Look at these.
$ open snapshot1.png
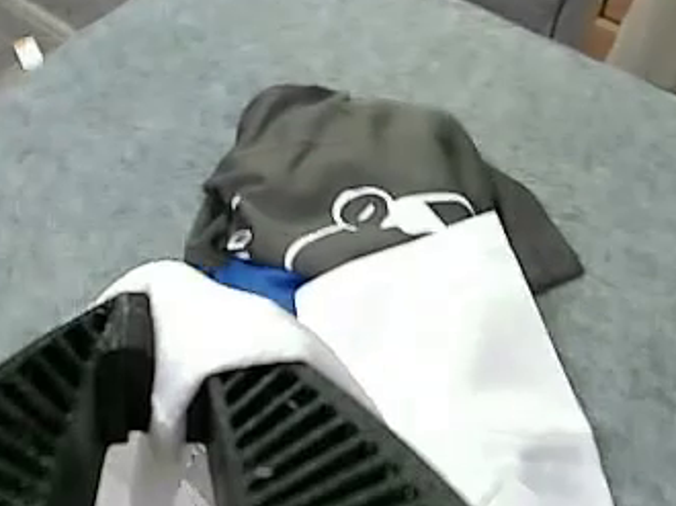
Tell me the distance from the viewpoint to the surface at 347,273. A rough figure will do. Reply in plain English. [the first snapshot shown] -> I'd estimate 43 cm.
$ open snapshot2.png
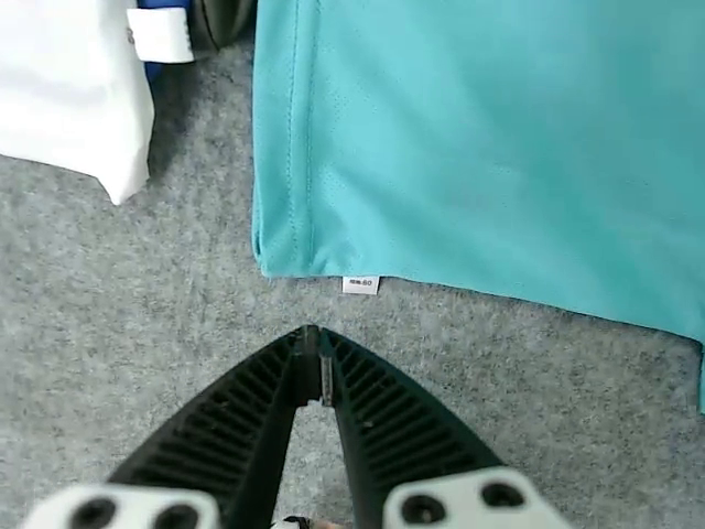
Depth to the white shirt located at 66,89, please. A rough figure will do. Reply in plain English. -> It's 15 cm away.
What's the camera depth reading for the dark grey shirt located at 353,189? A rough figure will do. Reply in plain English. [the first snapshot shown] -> It's 46 cm away.
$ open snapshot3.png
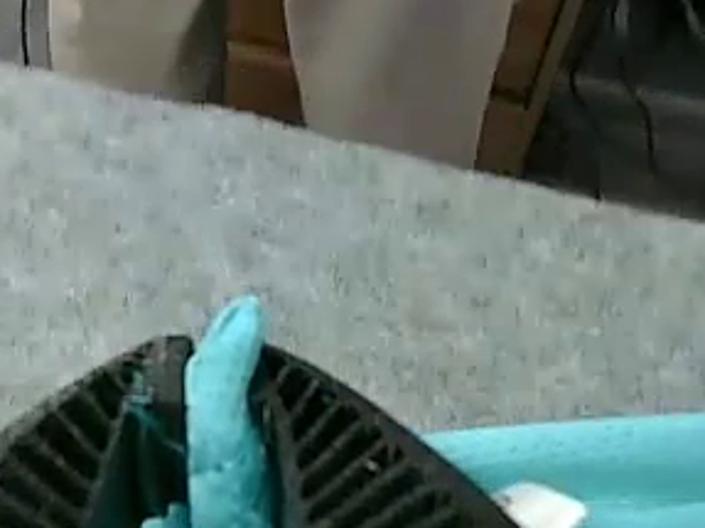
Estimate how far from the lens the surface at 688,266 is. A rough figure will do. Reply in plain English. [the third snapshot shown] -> 34 cm.
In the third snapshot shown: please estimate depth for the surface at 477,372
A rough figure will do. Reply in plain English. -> Its depth is about 31 cm.
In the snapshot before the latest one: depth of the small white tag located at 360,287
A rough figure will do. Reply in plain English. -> Around 20 cm.
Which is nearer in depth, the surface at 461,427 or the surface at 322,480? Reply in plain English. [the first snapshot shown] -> The nearer one is the surface at 322,480.
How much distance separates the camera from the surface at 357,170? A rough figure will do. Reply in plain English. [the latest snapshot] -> Depth: 35 cm.
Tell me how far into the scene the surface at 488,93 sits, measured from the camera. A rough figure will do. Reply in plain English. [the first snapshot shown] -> 56 cm from the camera.
